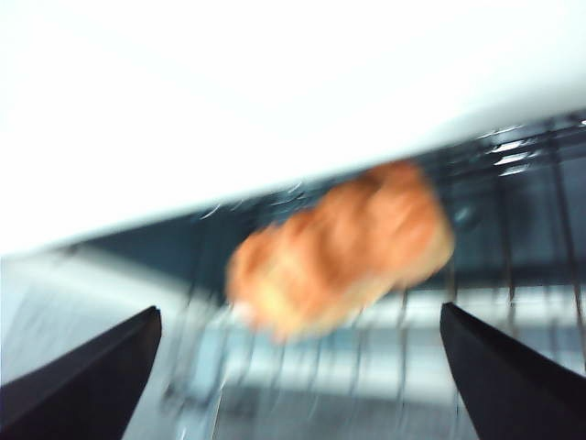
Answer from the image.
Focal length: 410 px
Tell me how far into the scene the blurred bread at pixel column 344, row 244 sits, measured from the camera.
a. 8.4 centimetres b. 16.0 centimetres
b.
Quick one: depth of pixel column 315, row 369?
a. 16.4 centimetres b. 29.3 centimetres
b.
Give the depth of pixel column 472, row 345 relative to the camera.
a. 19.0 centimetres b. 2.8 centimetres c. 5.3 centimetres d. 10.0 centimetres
d.
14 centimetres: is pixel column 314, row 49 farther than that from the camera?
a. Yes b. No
b.
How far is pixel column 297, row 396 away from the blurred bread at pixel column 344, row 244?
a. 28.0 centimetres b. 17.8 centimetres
b.
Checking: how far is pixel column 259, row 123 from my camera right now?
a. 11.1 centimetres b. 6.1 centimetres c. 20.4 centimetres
a.
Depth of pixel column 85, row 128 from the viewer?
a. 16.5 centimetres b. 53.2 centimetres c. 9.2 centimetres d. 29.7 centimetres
a.
